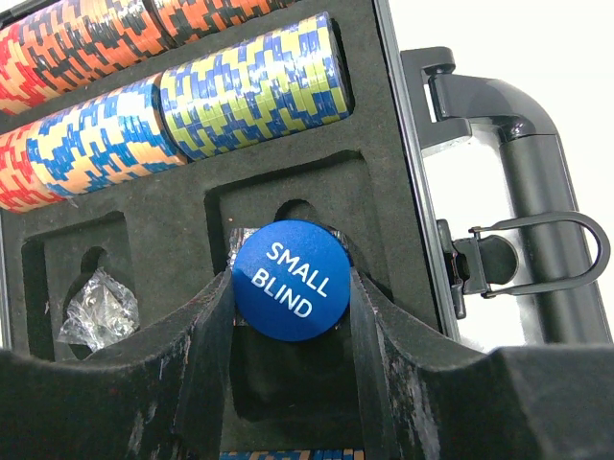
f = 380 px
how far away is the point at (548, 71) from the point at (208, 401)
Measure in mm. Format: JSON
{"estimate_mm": 188}

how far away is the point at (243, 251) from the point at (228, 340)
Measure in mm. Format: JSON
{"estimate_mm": 39}

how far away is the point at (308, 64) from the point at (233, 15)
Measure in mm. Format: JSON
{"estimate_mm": 48}

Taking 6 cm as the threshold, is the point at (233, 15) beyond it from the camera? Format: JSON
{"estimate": true}

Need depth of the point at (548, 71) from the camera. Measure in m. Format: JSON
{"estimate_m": 0.165}

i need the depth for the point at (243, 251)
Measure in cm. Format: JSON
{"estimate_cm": 15.0}

